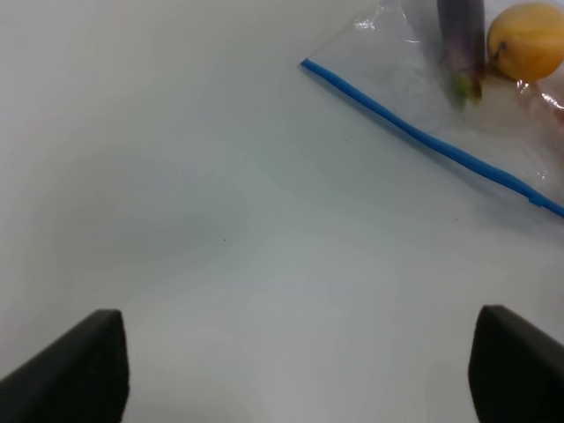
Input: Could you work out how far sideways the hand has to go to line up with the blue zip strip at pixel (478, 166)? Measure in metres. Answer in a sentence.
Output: The sideways correction needed to align the end effector with the blue zip strip at pixel (478, 166) is 0.134 m right.
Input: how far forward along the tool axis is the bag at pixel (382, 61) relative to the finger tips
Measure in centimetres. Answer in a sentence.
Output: The forward offset of the bag at pixel (382, 61) from the gripper's fingertips along the approach axis is 35.6 cm.
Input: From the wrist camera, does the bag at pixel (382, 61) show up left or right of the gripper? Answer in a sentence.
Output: In this image, the bag at pixel (382, 61) sits on the gripper's right.
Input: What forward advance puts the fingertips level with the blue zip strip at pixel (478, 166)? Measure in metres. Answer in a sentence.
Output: The fingertips would draw even with the blue zip strip at pixel (478, 166) after a forward move of 0.261 m.
